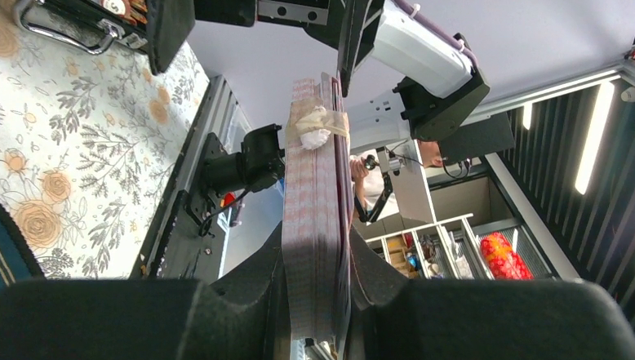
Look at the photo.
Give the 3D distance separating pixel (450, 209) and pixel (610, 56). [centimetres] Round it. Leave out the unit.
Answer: 392
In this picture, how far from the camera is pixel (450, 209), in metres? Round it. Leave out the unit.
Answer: 4.54
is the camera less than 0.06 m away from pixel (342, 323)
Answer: No
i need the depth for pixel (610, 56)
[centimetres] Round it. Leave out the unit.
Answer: 83
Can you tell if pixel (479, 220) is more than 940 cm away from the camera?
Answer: No
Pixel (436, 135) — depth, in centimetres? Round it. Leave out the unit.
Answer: 52
